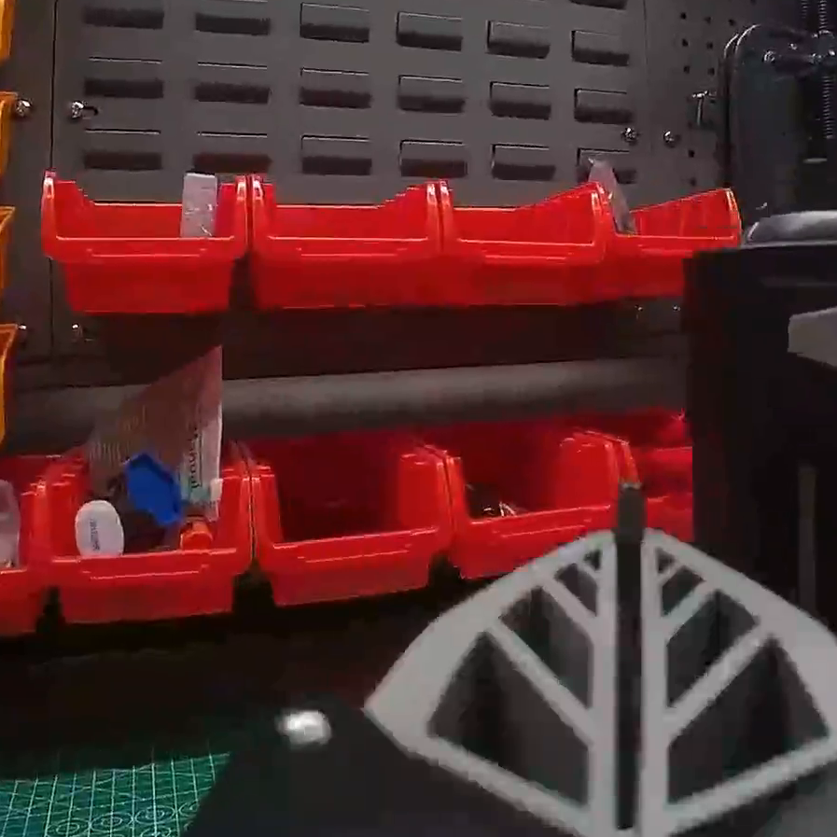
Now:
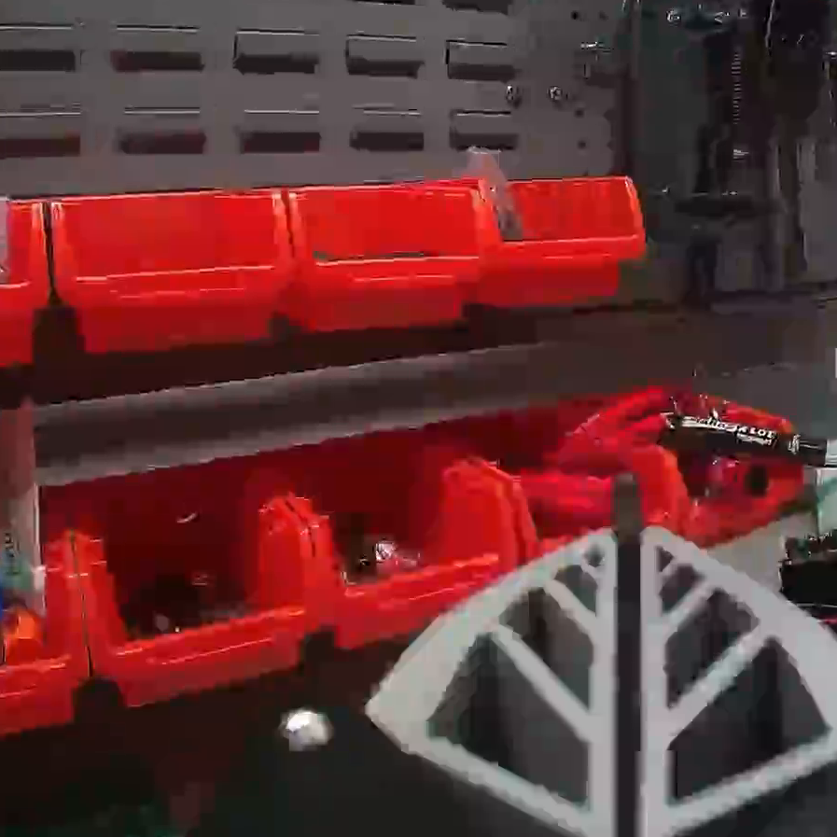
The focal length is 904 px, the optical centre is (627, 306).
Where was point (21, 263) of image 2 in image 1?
[226, 225]
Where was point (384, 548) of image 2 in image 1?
[504, 506]
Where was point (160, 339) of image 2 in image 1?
[330, 296]
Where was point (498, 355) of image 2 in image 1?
[616, 371]
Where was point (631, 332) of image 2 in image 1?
hidden
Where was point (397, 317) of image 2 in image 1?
[525, 295]
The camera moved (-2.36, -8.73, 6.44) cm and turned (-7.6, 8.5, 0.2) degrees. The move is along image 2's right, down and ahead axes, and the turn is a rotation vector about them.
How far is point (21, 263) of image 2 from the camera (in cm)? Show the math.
Match in image 1: (226, 225)
Lens distortion: too large to triangulate
Estimated depth ≈ 37.9 cm
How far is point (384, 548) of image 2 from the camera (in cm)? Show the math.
Match in image 1: (504, 506)
Lens distortion: small
Without the rotation = (504, 506) rotated by (7.6, -8.5, -0.2) degrees = (368, 388)
Disparity in y = 388 - 548 = -160 px
Pixels from centre = 388 - 306 = 82 px
Depth = (focal length * move down - pixels from centre * move ahead) / disparity = (904 * (-8.73) - 82 * 6.44) / (-160) = (-7891.92 - 528.08) / (-160) = -8420 / (-160) = 52.6 cm
